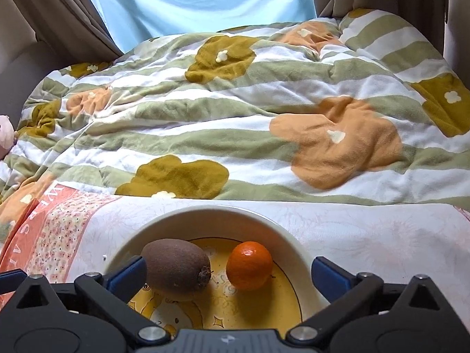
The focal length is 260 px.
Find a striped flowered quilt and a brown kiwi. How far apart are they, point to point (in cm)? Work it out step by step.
Striped flowered quilt: pixel (224, 116), depth ≈ 62.8 cm
Brown kiwi: pixel (176, 268), depth ≈ 18.6 cm
Difference across the image ≈ 25.8 cm
Depth difference = 62.8 − 18.6 = 44.2 cm
Total distance = √(difference across the image² + depth difference²) = √(25.8² + 44.2²) = 51.2 cm
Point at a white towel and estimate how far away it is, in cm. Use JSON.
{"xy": [378, 234], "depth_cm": 19.6}
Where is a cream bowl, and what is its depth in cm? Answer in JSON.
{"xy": [209, 216], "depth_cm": 21.9}
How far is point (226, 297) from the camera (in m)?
0.199
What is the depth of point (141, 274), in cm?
12.0
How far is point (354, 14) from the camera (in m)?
0.677
